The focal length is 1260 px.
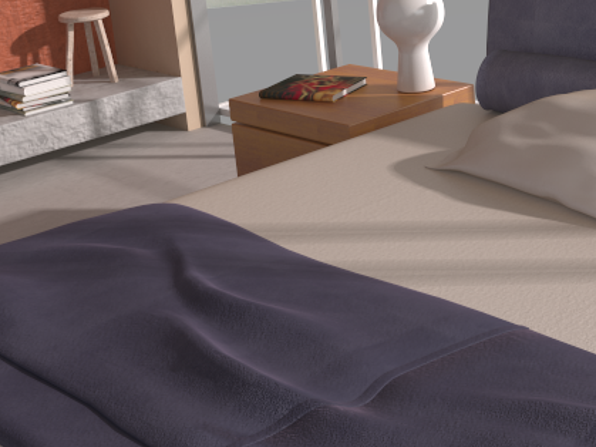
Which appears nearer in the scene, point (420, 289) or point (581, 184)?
point (420, 289)

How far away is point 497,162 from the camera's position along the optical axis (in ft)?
10.2

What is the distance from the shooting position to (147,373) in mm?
2303

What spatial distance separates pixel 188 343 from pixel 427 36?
200cm

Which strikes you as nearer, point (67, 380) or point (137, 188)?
point (67, 380)

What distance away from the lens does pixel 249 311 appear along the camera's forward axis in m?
2.45

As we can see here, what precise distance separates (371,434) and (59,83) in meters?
3.99

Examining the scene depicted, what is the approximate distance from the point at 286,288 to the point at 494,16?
5.33 ft

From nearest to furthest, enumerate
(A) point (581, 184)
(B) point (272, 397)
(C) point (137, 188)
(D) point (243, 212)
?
(B) point (272, 397) < (A) point (581, 184) < (D) point (243, 212) < (C) point (137, 188)

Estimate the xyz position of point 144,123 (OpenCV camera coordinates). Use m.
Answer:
(-0.72, -0.47, 5.95)

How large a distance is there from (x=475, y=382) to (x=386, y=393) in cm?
15

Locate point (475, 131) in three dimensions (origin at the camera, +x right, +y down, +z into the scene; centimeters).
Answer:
(47, -24, 331)

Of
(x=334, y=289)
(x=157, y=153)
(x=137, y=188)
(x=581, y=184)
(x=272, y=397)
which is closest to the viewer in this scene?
(x=272, y=397)

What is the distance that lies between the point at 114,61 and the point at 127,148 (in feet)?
2.33

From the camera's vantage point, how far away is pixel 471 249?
278cm

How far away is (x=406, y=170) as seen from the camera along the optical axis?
11.0ft

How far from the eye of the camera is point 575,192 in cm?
290

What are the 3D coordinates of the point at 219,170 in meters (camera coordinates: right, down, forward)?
(-0.34, -0.23, 5.47)

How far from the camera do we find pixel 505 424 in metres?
1.99

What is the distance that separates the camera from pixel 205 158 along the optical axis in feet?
18.6

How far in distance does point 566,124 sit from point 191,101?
10.7ft

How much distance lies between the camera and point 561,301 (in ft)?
8.13

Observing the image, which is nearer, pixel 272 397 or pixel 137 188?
pixel 272 397
